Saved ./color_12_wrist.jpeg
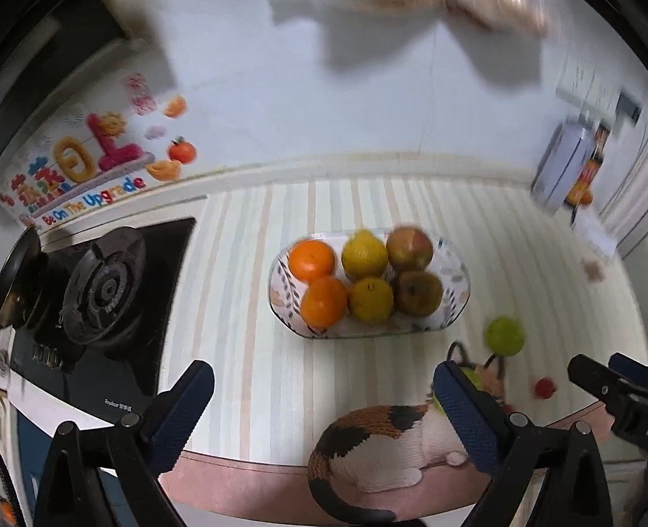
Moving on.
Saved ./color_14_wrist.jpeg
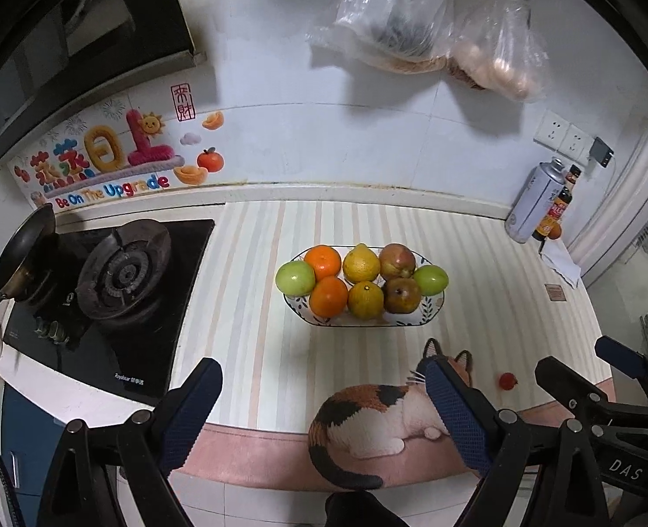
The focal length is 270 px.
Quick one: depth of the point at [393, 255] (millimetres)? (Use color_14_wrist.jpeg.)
438
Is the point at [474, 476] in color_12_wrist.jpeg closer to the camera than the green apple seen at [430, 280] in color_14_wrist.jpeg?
yes
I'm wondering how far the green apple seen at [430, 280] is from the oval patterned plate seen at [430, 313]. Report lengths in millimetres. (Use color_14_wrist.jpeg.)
55
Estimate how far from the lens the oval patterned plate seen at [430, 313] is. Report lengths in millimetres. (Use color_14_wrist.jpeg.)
425
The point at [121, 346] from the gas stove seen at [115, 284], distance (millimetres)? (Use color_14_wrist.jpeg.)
139
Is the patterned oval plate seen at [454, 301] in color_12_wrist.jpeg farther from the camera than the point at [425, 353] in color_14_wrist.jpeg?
no
